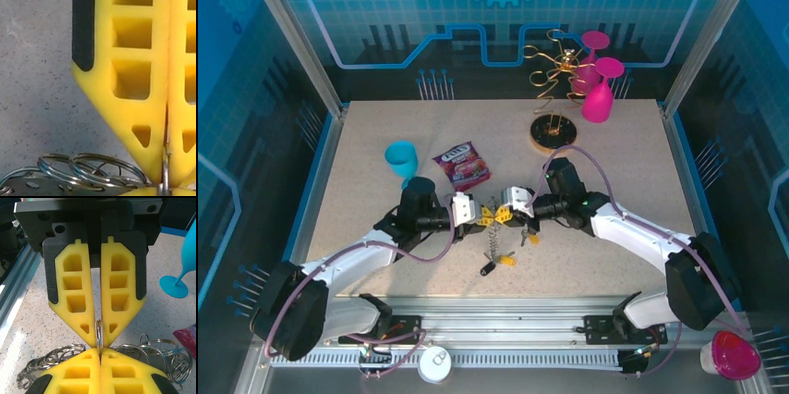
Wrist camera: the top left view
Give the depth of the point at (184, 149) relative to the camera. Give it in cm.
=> Roughly 8.9 cm from the viewpoint.
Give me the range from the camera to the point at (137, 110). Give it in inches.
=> Looks like 3.5 in.
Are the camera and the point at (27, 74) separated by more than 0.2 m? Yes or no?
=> Yes.
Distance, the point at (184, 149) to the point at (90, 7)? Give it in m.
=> 0.045 m or so.
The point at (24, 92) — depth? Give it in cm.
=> 42.2 cm or so.
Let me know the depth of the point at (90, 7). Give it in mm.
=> 89 mm.
